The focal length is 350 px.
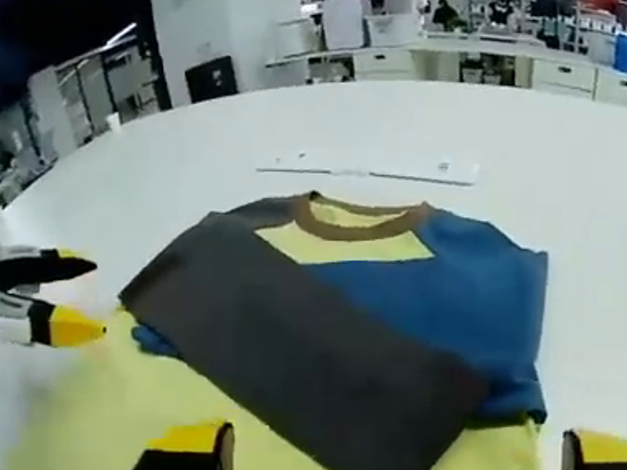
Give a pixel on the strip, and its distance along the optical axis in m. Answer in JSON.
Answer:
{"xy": [367, 165], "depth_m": 0.418}

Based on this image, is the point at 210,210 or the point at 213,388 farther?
the point at 210,210

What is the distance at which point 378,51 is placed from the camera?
2.008 meters

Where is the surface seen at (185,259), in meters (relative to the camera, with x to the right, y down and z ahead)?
(-0.118, 0.020, 0.304)

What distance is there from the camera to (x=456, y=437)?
13.6 cm

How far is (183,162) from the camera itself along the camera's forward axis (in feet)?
1.982

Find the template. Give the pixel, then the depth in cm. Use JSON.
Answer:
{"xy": [400, 172], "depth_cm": 39.1}

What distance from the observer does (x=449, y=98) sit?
63.6 centimetres

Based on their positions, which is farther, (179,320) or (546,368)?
(179,320)

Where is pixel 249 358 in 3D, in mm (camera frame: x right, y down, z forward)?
(-42, 76, 207)

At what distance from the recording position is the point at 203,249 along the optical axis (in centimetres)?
31.0

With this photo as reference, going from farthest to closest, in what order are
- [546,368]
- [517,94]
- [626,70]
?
1. [626,70]
2. [517,94]
3. [546,368]

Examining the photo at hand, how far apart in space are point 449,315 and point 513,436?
0.087 m

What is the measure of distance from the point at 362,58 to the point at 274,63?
30.04 inches

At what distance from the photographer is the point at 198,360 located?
21.6 cm

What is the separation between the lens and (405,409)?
15.5 centimetres

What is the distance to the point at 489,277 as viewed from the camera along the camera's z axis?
0.219 meters

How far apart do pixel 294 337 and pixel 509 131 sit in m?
0.448

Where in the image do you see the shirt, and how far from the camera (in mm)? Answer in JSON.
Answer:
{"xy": [342, 315], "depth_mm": 220}

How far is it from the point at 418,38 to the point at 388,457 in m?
2.568
